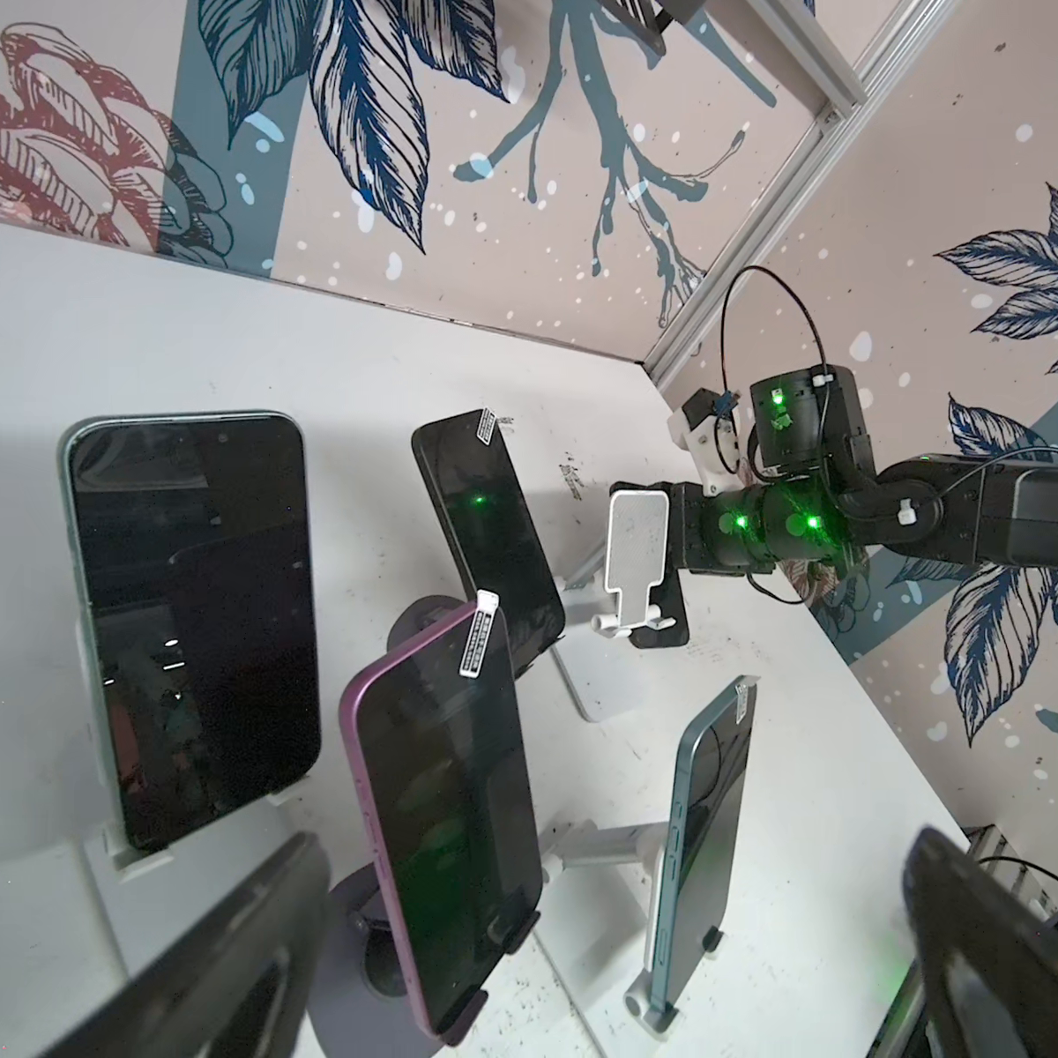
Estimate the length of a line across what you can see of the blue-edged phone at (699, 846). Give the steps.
Physical size ≈ 15.2 cm
Edge pixels: (676, 1002), (722, 692)
Apparent size = √((722 - 676)² + (1002 - 692)²) = 313 px
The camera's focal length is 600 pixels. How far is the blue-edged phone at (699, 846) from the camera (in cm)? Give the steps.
Depth = focal length · physical size / apparent size = 600 · 15.2 / 313 = 29.1 cm
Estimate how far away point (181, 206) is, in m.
0.492
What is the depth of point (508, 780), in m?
0.247
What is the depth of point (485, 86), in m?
0.553
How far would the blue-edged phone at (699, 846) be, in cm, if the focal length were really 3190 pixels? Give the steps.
Depth = focal length · physical size / apparent size = 3190 · 15.2 / 313 = 154.9 cm
